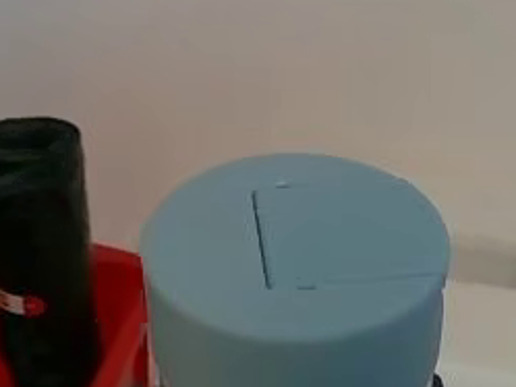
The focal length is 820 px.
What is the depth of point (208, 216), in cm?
12.4
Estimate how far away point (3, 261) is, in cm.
34.0
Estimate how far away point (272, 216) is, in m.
0.124
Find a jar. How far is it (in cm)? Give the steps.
Location: (297, 265)
Opposite edges: (159, 377), (436, 356)
Size in the image = √((436 − 159)² + (377 − 356)²) = 278 px
Real size ≈ 4.1 cm
Depth = focal length × real size ÷ size in the image = 820 × 4.1 ÷ 278 = 12.1 cm
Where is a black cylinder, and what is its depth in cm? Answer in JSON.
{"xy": [23, 199], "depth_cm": 32.2}
